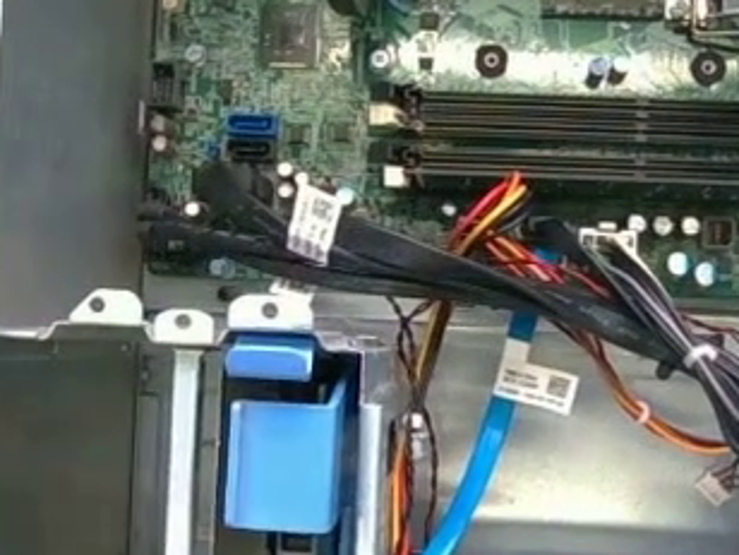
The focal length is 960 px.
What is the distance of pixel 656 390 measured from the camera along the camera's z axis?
0.330 meters

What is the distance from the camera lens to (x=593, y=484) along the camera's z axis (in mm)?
337

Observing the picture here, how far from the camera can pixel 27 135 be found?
25.2 cm

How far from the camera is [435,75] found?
0.337m

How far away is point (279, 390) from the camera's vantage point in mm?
199

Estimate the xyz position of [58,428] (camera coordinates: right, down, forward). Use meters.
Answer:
(-0.092, 0.045, 0.284)

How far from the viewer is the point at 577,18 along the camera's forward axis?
332 millimetres

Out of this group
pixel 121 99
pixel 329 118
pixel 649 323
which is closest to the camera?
pixel 649 323

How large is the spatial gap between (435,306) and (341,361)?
0.262 ft

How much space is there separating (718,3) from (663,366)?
0.134m

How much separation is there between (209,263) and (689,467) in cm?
18.7

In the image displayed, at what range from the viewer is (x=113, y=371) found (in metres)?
0.330

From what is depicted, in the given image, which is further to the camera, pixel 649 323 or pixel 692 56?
pixel 692 56

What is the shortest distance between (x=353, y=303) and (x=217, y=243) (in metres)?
0.049

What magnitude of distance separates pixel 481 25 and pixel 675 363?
0.140 metres

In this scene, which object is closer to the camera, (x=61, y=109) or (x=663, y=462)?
(x=61, y=109)

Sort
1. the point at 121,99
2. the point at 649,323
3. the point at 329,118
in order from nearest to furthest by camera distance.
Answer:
1. the point at 649,323
2. the point at 121,99
3. the point at 329,118

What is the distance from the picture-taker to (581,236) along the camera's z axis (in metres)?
0.305

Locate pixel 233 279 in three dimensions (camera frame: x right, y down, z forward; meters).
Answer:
(-0.049, 0.001, 0.347)

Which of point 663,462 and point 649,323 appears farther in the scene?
point 663,462

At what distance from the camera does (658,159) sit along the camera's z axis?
31.8 cm

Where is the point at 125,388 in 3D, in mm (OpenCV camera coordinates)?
(-86, 39, 341)

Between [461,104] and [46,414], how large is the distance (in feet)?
0.545
